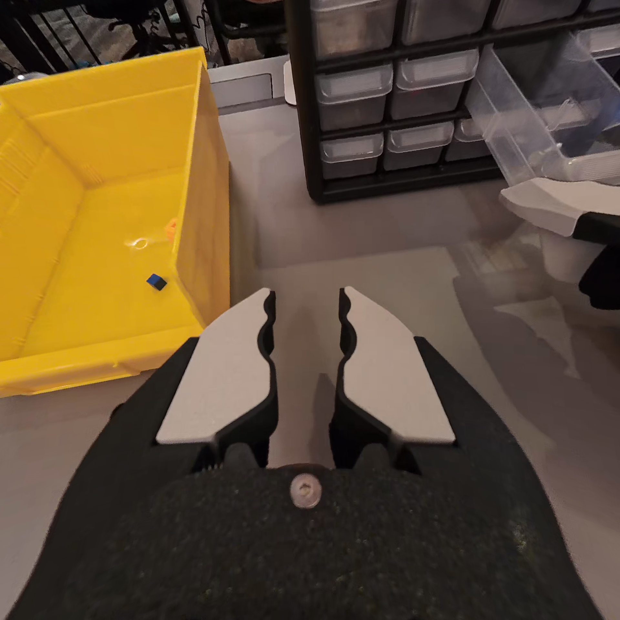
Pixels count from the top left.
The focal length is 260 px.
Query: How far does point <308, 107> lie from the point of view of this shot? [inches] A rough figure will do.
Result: The camera sees point <308, 107> at a depth of 8 inches.
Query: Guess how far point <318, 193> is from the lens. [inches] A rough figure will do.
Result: Point <318, 193> is at a depth of 10 inches.
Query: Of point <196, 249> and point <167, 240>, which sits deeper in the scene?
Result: Of the two, point <196, 249> and point <167, 240>, the farther is point <167, 240>.
